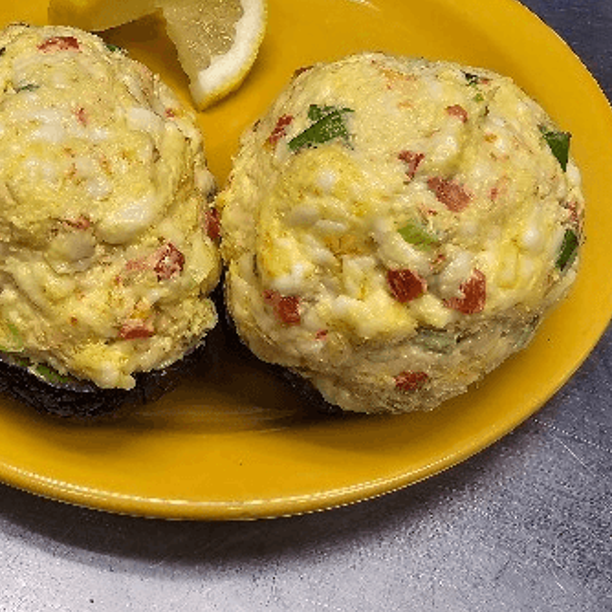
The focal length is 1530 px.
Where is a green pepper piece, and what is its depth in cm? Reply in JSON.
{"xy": [323, 127], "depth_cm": 38.9}
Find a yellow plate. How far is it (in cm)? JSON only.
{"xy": [228, 400], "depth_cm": 43.7}
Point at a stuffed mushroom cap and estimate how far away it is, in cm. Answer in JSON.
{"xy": [55, 207], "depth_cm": 37.9}
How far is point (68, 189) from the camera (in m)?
0.381
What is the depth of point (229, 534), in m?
0.450
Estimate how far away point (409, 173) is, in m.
0.376
